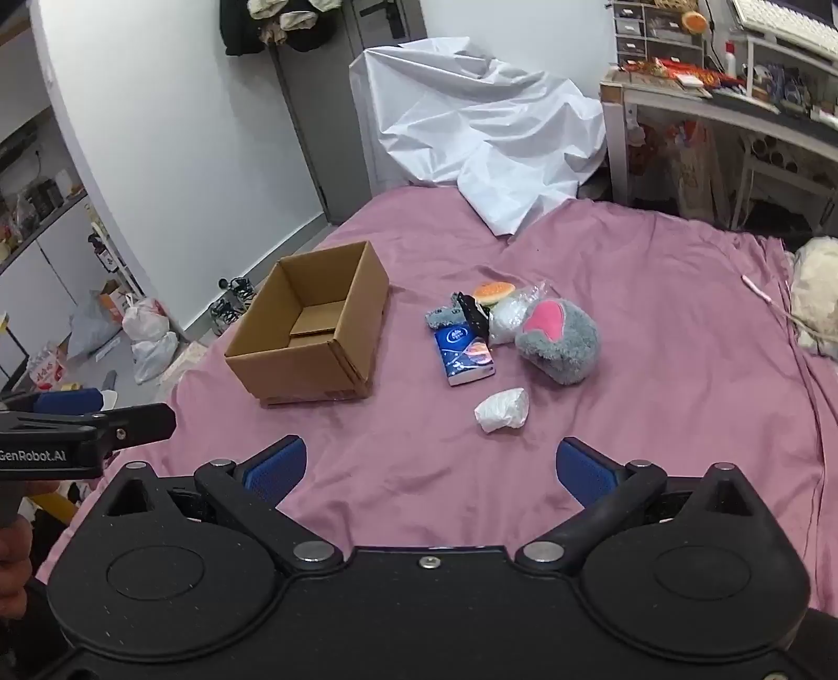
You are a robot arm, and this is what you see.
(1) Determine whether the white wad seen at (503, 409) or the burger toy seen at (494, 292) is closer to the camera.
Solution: The white wad.
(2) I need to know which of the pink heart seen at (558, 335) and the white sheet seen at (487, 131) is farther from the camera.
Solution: The white sheet.
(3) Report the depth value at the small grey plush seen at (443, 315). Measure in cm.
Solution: 47.0 cm.
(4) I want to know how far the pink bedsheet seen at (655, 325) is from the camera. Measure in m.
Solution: 0.408 m.
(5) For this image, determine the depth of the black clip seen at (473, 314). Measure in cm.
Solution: 41.2 cm.
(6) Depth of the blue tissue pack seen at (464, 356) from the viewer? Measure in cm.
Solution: 41.1 cm.
